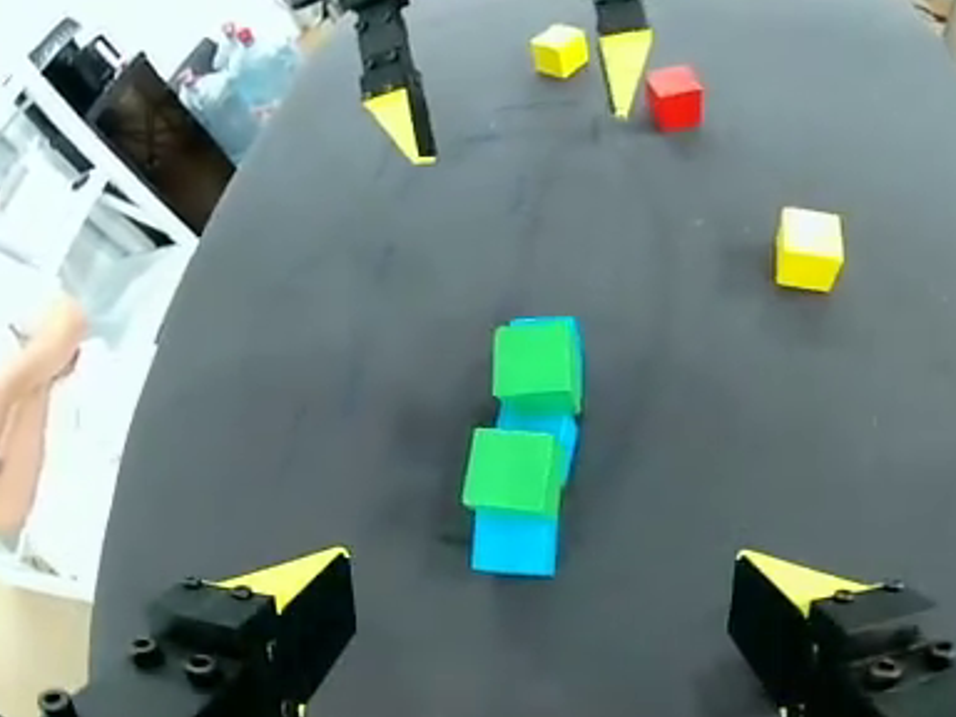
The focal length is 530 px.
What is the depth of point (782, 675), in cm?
7.5
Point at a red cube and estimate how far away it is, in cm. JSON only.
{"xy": [673, 88], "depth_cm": 29.7}
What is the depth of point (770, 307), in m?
0.26
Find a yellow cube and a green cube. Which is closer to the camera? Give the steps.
Yellow cube: at (810, 255), depth ≈ 23.0 cm
Green cube: at (519, 466), depth ≈ 18.8 cm
Comparison: 18.8 < 23.0
Answer: green cube
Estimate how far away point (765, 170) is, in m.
0.29
